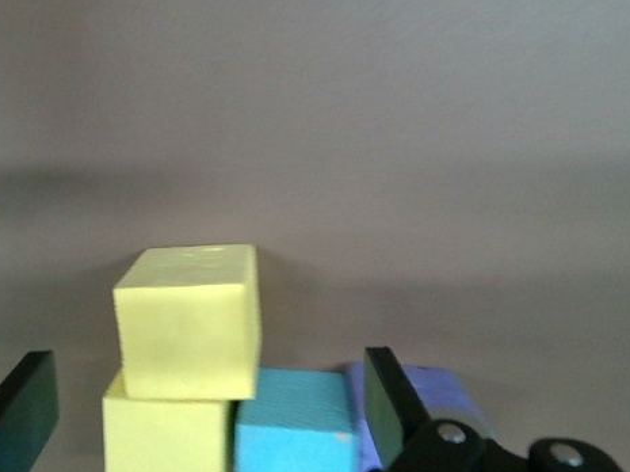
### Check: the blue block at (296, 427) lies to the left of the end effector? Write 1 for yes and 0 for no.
0

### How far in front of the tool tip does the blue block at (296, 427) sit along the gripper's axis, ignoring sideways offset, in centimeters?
8.4cm ahead.

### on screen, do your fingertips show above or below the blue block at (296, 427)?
In the camera image, the fingertips are above the blue block at (296, 427).

